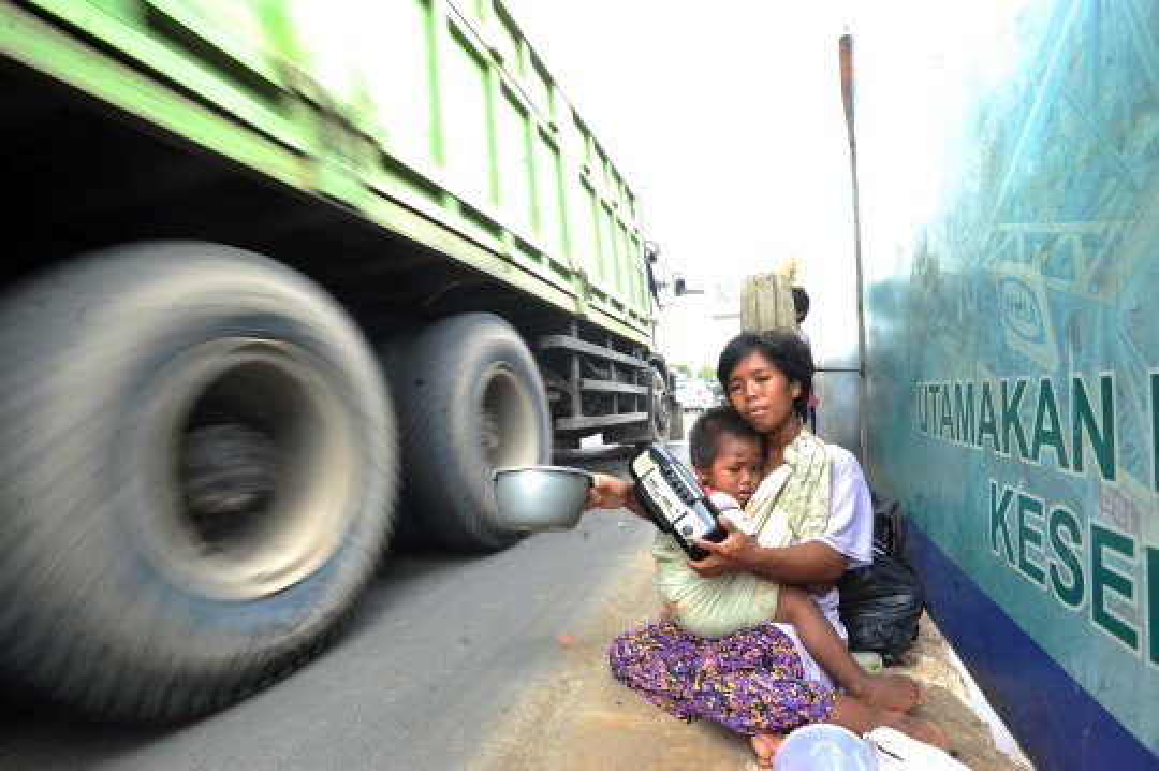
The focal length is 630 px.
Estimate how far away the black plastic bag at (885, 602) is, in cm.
191.7
